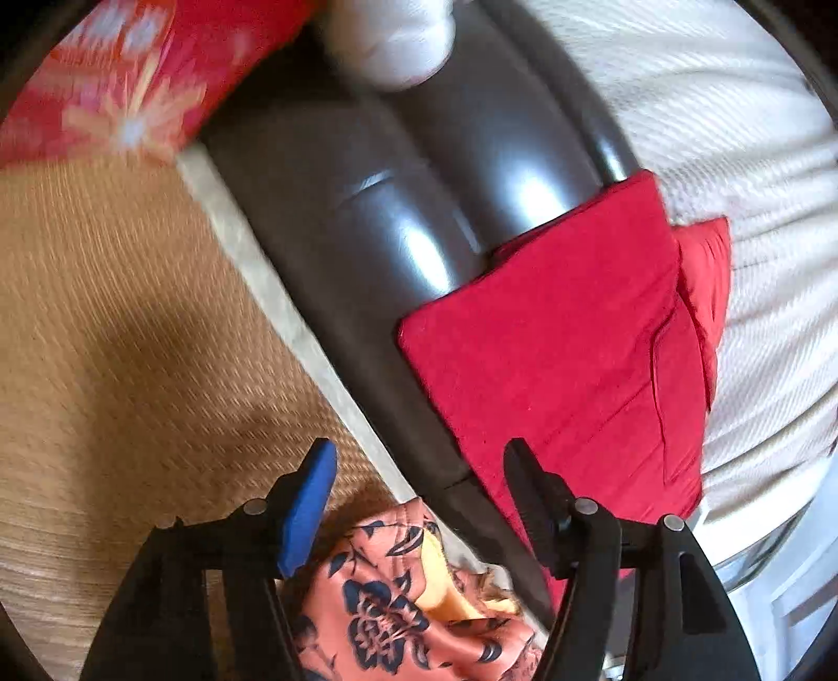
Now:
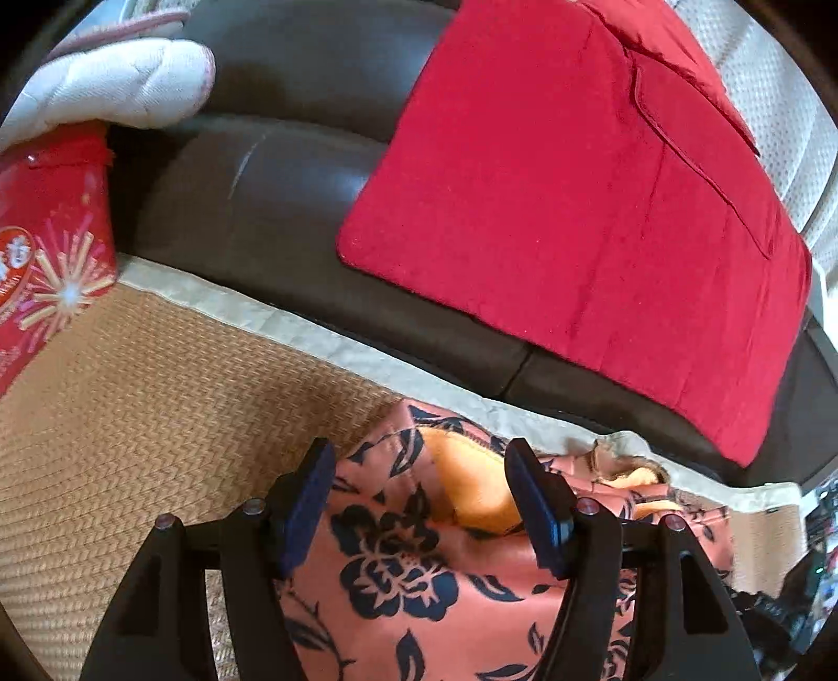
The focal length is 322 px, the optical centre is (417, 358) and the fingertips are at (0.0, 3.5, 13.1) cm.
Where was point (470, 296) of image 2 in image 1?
[463, 423]
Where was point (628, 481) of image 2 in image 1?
[497, 605]
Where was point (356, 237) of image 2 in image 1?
[422, 327]
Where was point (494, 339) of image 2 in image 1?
[450, 459]
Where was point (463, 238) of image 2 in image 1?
[487, 381]
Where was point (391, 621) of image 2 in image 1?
[373, 672]
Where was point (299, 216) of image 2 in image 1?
[386, 268]
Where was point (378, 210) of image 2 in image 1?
[448, 318]
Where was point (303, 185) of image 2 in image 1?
[408, 246]
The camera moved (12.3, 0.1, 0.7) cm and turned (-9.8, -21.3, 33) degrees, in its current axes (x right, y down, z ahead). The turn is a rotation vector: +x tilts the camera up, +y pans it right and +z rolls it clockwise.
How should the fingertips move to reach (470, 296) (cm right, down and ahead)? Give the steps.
Same point in image 1: (463, 423)
Lens distortion: small
Without the rotation = (463, 423) rotated by (9.8, 21.3, -33) degrees = (608, 298)
Shift in x = 608 - 470 = 138 px
Pixels from centre = 608 - 417 = 191 px
Depth = (focal length × move right - pixels from centre × move ahead) / shift = (322 × 12.3 - 191 × 0.7) / 138 = (3960.6 - 133.7) / 138 = 3826.9 / 138 = 27.7 cm
Right of the camera ≈ 4.7 cm
Down from the camera ≈ -5.5 cm
Offset = (right, down, depth) - fingertips = (4.7, -5.5, 27.7) - (0.0, 3.5, 13.1) = (4.7, -9.0, 14.6) cm
Would the fingertips close on that exact spot? no
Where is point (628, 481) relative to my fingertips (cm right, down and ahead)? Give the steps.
Same point in image 1: (497, 605)
Lens distortion: too large to triangulate
Depth ≈ 25.8 cm
Right of the camera ≈ 21.5 cm
Down from the camera ≈ 12.4 cm
Offset = (right, down, depth) - fingertips = (21.5, 12.4, 25.8) - (0.0, 3.5, 13.1) = (21.5, 8.9, 12.7) cm
Would the fingertips close on that exact spot? no
